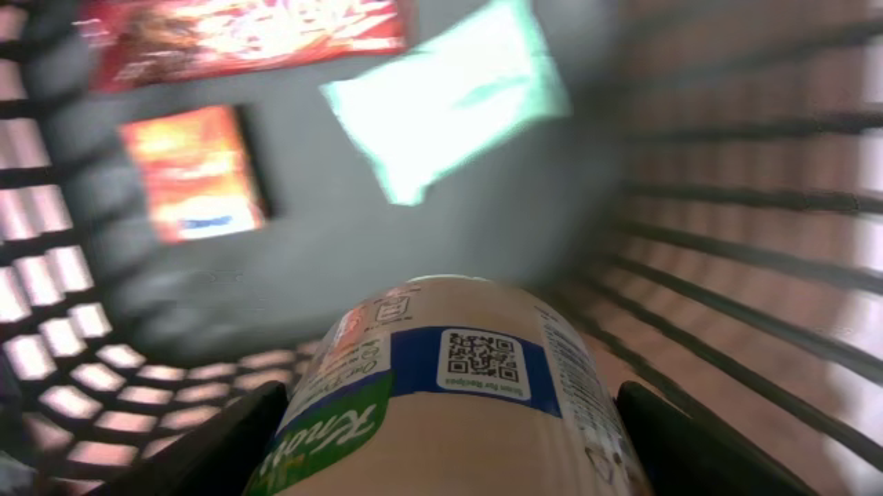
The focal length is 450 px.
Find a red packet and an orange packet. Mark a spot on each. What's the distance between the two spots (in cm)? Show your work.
Red packet: pixel (243, 33), depth ≈ 25.7 cm
Orange packet: pixel (193, 174), depth ≈ 25.5 cm
Offset across the image ≈ 8.6 cm
Depth offset = 25.7 - 25.5 = 0.2 cm
Straight-line distance = sqrt(offset across the image^2 + depth offset^2) = sqrt(8.6^2 + 0.2^2) = 8.6 cm
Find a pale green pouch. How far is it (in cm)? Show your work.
Location: (449, 95)
Edge pixels: (360, 149), (549, 54)
Size in the image = sqrt((549 - 360)^2 + (149 - 54)^2) = 212 px
True size ≈ 14.8 cm
Depth = focal length * true size / size in the image = 450 * 14.8 / 212 = 31.4 cm
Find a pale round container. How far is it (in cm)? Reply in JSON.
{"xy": [442, 400], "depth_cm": 6.4}
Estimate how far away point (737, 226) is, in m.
0.248
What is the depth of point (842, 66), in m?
0.187
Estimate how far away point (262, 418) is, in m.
0.084
